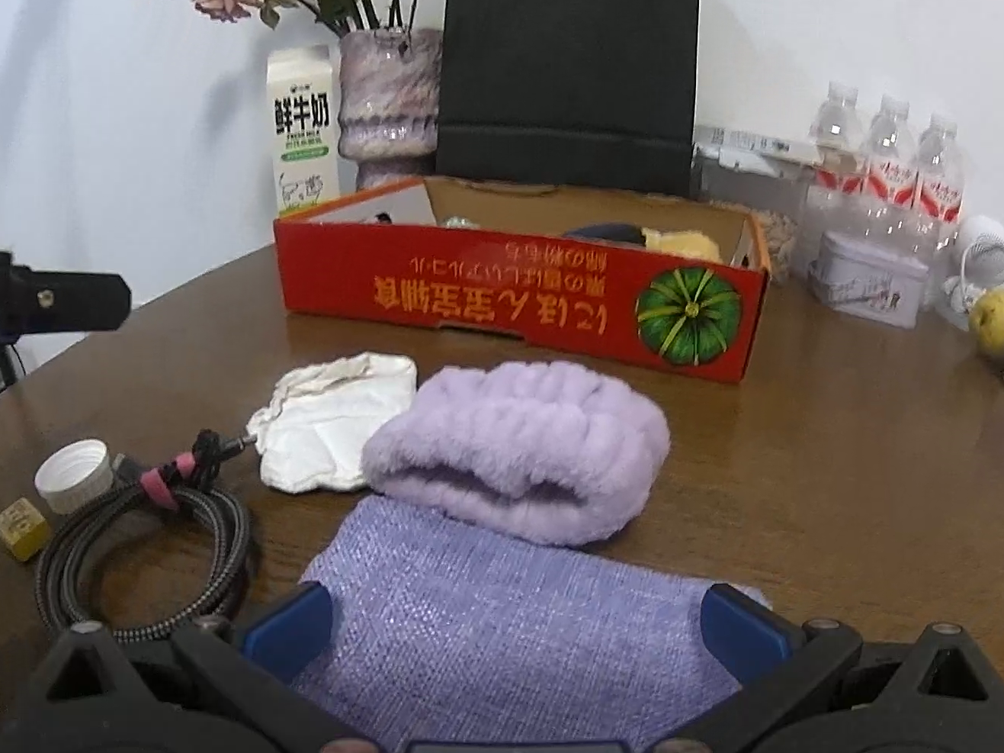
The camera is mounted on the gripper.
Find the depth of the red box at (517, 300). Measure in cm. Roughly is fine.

Roughly 32 centimeters.

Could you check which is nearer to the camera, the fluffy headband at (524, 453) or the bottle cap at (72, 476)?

The fluffy headband.

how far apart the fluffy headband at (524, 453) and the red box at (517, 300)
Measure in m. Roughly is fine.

Roughly 0.18 meters.

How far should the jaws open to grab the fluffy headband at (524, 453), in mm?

Roughly 85 millimeters.

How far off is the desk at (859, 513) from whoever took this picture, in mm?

Roughly 214 millimeters.

